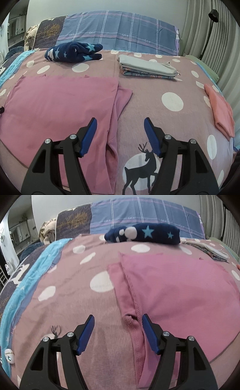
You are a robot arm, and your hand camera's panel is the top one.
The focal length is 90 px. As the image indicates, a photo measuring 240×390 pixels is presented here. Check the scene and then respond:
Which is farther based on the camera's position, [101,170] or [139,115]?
[139,115]

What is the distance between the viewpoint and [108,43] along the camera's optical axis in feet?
2.650

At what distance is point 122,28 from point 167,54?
1.888 ft

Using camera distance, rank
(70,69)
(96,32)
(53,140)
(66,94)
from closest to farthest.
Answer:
(53,140), (66,94), (70,69), (96,32)

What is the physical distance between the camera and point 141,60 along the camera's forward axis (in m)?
0.335

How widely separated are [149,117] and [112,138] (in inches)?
3.79

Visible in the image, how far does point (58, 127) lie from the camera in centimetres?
14.1

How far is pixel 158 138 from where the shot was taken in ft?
0.241

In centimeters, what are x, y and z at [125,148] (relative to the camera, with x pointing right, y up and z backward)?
(1.0, -9.1, -14.0)

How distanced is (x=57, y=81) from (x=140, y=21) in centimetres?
106.9

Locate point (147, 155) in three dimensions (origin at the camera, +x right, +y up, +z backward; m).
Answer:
(0.047, -0.106, -0.131)

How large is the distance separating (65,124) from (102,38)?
912mm

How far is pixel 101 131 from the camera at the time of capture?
143mm

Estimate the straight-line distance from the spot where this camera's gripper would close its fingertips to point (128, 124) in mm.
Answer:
52

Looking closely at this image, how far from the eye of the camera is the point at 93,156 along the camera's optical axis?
0.395 feet

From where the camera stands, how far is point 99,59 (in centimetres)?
44.1

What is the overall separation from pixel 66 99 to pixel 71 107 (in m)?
0.032

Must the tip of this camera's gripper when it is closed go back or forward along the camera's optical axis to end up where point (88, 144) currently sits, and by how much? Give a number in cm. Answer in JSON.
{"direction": "back", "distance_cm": 5.2}

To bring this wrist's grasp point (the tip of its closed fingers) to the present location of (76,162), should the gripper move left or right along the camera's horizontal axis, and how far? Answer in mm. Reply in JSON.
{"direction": "left", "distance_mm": 31}

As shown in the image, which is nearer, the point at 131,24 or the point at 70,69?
the point at 70,69

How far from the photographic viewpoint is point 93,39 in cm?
79.4

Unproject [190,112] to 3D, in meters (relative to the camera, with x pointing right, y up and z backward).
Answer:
(0.193, -0.048, -0.198)

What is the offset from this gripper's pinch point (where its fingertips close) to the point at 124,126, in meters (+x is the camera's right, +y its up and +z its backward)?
(0.007, -0.024, -0.042)

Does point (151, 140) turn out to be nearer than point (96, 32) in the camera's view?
Yes

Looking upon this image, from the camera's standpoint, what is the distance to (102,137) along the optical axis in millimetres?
137

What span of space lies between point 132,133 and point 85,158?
97 millimetres

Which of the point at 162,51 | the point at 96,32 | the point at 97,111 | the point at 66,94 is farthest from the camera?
the point at 162,51
